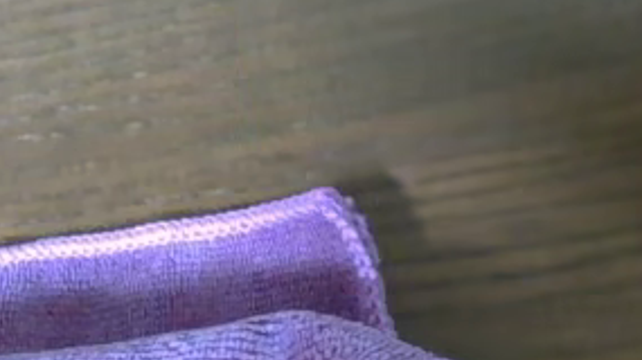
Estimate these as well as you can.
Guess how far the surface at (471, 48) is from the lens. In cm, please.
About 18.1 cm.
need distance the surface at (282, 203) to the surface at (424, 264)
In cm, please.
About 3.5 cm.
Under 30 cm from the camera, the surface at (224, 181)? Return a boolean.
True
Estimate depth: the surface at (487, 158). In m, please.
About 0.169 m.
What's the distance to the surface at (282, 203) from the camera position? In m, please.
About 0.168 m.
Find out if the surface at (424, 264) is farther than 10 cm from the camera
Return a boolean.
True
